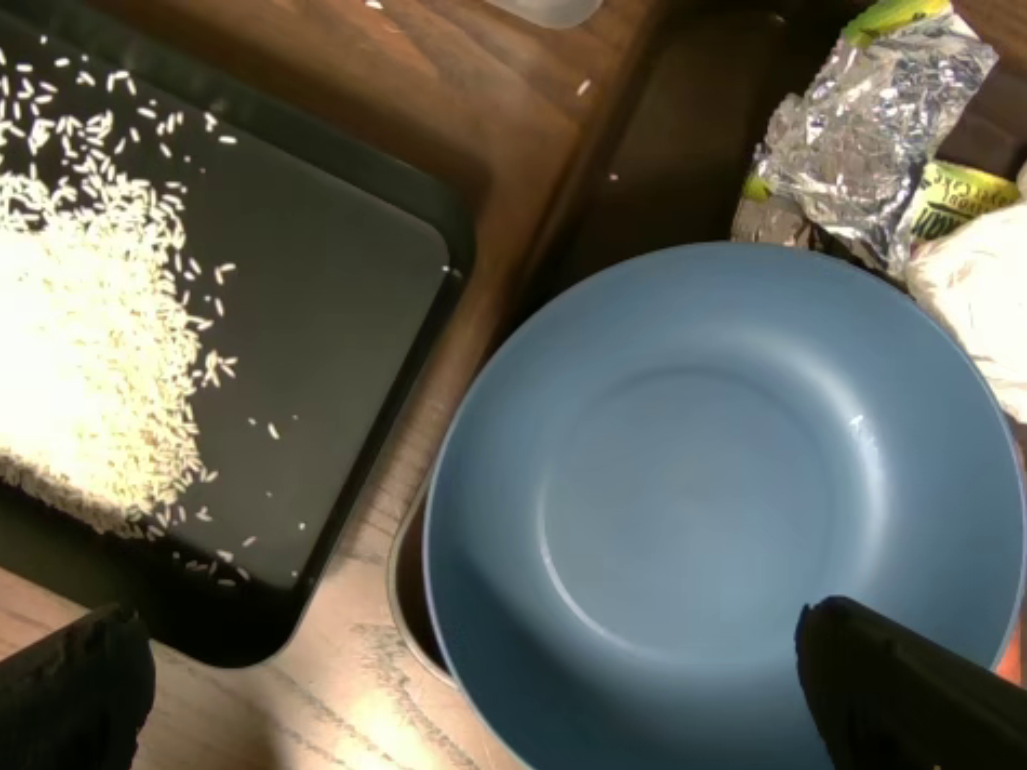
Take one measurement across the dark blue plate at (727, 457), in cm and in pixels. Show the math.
Real size ≈ 19.8 cm
Edge pixels: (429, 511), (1025, 511)
Size in the image = 1025 - 429 = 596 px
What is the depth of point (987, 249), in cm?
24.7
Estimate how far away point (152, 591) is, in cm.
27.2
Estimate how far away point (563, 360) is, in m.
0.253
